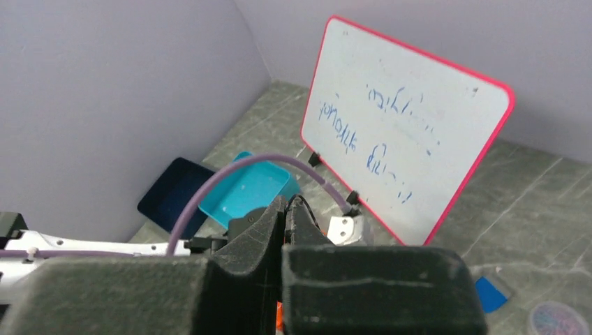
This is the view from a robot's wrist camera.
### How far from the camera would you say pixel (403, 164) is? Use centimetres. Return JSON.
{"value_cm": 51.2}

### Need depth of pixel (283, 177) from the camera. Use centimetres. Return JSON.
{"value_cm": 74.2}

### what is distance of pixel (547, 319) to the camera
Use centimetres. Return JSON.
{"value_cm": 39.9}

